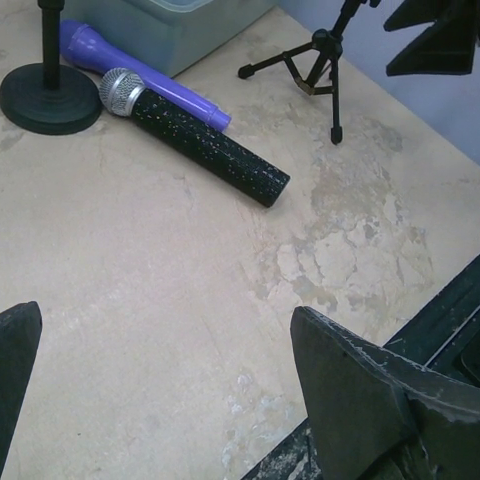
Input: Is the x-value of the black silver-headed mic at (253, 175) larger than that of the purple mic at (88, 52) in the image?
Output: yes
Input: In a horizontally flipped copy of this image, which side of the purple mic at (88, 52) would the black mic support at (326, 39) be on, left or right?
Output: left
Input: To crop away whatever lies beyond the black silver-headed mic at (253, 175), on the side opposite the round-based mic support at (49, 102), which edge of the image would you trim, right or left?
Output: right
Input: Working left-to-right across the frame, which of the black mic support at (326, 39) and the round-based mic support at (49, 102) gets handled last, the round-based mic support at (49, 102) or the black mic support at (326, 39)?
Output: the black mic support
